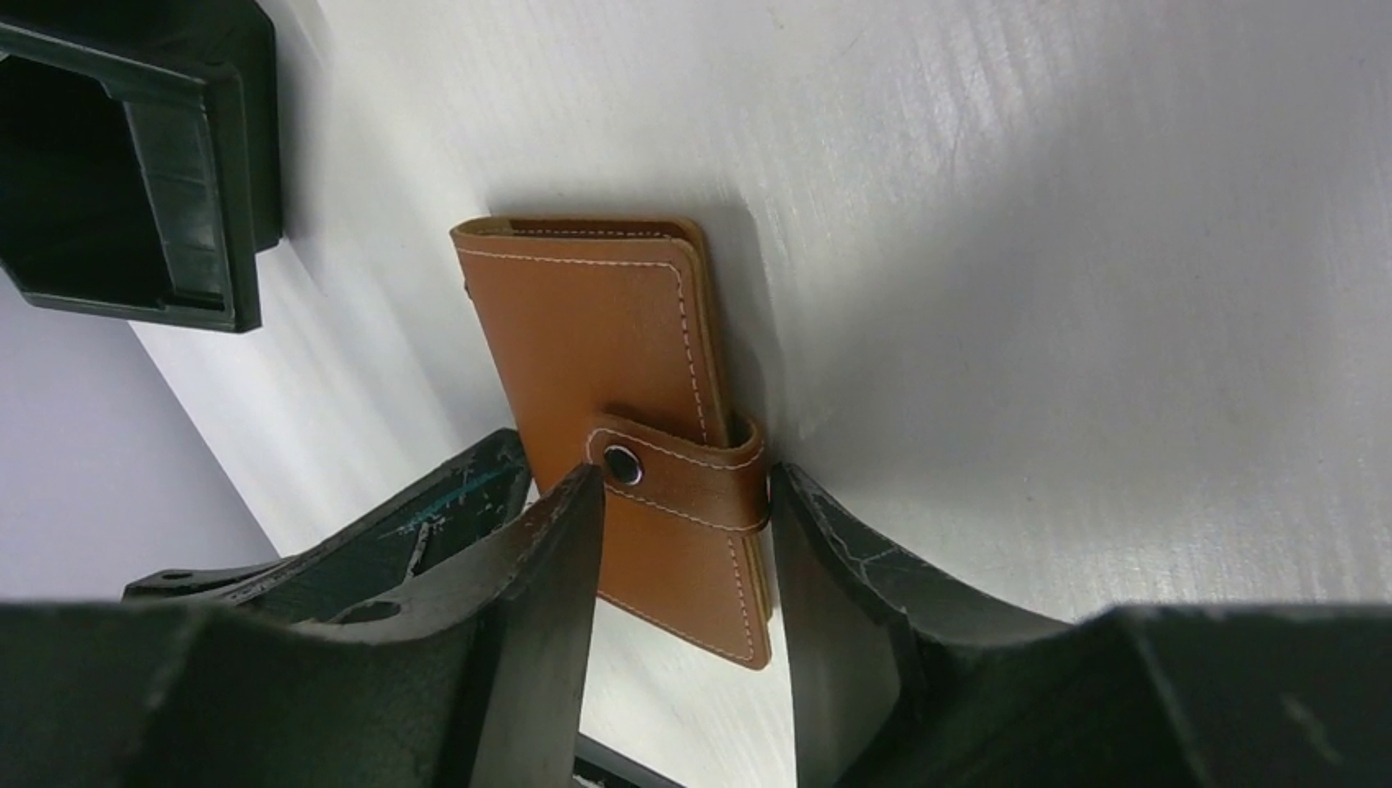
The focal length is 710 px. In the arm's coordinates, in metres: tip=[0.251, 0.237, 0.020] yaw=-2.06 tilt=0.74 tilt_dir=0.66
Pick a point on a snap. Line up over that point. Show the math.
Snap: at (624, 465)
Going straight down, the gripper lands at: (684, 476)
Error right in the image ≈ -0.016 m
Error up in the image ≈ -0.004 m
Image right, in the arm's axes = (cos(yaw), sin(yaw)) = (cos(-2.06), sin(-2.06)) = (-0.470, -0.883)
Image up, in the arm's axes = (-sin(yaw), cos(yaw)) = (0.883, -0.470)
Move = error right × image right + error up × image up = -0.016 × (-0.470, -0.883) + (-0.004) × (0.883, -0.470) = (0.004, 0.016) m
Goal = tip + move = (0.251, 0.237) + (0.004, 0.016) = (0.255, 0.253) m
Distance to move = √(0.004² + 0.016²) = 0.016 m
Lined up already (within 0.02 m)? 0.016 < 0.02, so yes
